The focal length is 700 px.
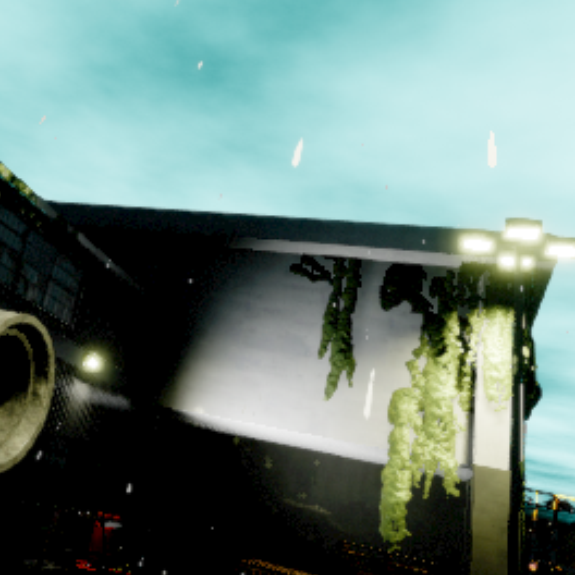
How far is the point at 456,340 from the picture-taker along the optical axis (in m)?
19.6

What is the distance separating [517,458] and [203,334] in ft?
28.4

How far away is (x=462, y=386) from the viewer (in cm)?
1915

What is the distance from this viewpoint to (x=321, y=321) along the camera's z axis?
20328 mm

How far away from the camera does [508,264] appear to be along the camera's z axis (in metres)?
18.7

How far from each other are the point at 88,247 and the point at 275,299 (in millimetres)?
6659

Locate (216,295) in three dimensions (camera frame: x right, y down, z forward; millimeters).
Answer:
(-2214, 144, 21116)

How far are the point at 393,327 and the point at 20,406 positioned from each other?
51.2 feet

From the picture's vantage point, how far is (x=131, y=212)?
21.4 metres

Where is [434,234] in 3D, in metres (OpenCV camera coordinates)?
(3.71, -1.55, 19.51)

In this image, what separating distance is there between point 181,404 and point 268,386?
2.54 metres

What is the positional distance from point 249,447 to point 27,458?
9.92 metres

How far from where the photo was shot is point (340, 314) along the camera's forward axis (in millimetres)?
20212

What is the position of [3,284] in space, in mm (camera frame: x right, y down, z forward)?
(-5601, -57, 13082)

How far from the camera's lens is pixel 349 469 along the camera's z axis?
23.0 m

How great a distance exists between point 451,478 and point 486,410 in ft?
5.97

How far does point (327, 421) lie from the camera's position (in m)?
19.5

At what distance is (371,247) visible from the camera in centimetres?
1968
